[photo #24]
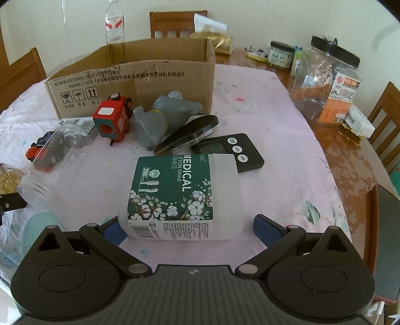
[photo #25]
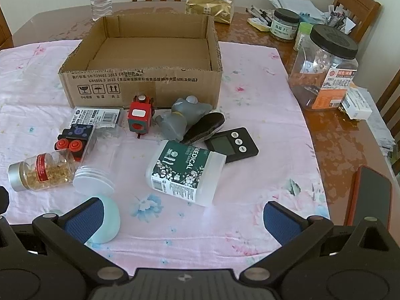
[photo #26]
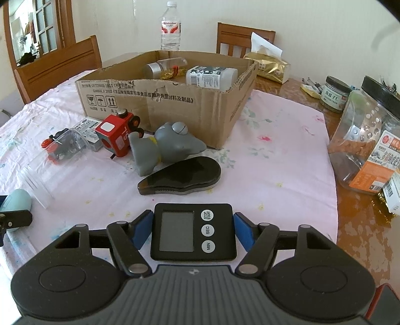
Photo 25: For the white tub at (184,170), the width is 78 millimeters.
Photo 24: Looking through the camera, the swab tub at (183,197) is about 116 millimeters away.
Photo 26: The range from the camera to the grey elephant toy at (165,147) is 180 millimeters.
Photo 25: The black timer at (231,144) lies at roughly 350 millimeters from the camera.
